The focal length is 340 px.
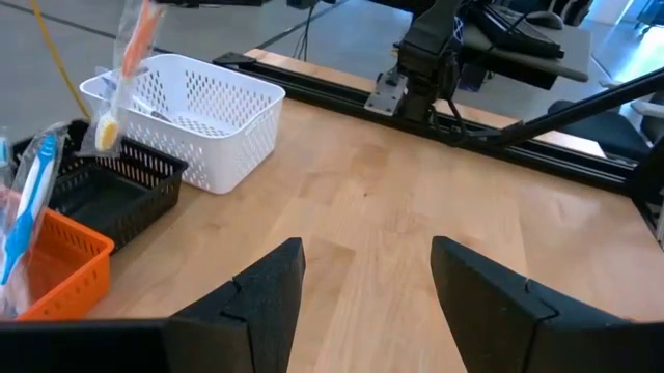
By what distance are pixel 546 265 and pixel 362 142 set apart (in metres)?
0.293

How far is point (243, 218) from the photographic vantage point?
0.368 metres

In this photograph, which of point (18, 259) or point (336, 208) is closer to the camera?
point (18, 259)

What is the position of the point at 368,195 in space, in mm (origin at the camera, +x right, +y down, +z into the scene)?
(43, 7, 429)

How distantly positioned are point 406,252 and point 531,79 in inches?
27.51

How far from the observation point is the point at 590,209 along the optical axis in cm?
47.8

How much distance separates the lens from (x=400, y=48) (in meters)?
0.502

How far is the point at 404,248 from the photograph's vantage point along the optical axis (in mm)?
370

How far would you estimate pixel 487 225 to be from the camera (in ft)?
1.374

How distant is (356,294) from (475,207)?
0.222 m

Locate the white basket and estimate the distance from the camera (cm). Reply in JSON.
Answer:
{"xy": [202, 114], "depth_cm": 49.6}

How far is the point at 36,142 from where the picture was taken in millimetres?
276

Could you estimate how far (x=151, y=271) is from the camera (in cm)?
30.3

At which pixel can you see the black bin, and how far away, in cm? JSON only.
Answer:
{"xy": [104, 181], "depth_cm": 37.8}

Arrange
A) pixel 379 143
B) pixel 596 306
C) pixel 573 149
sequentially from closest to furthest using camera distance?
pixel 596 306, pixel 379 143, pixel 573 149

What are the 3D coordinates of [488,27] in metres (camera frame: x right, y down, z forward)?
(0.400, -0.424, 0.868)

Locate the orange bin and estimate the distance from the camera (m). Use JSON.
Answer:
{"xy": [52, 258], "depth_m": 0.287}

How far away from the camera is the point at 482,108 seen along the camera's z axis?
8.996 feet

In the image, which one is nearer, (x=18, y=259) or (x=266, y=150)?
(x=18, y=259)

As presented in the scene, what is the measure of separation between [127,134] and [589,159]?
675mm
